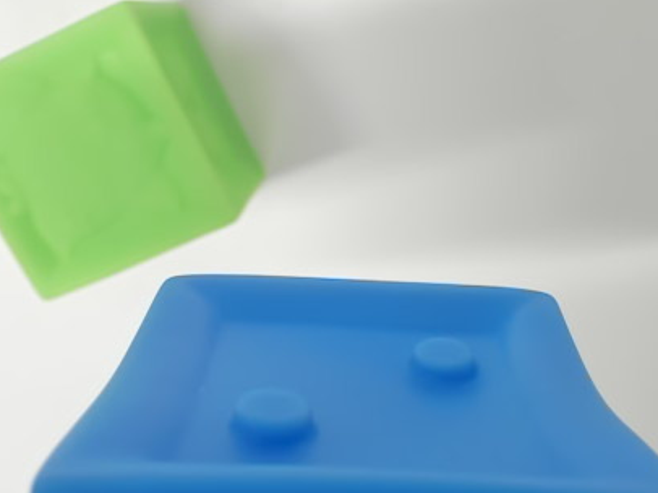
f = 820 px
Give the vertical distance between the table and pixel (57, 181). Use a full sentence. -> Pixel (57, 181) is 0.051 m above the table.
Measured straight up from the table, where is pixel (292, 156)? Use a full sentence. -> Relative to the table, the height of pixel (292, 156) is 0.000 m.
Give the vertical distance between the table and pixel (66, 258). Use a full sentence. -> Pixel (66, 258) is 0.050 m above the table.
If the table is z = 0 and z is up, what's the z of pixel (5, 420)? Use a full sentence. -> Measured up from the table, pixel (5, 420) is at 0.000 m.
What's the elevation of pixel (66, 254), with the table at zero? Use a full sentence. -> Relative to the table, the height of pixel (66, 254) is 0.050 m.
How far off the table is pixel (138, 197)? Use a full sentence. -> Measured up from the table, pixel (138, 197) is at 0.051 m.
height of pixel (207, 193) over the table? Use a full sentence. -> Relative to the table, the height of pixel (207, 193) is 0.051 m.
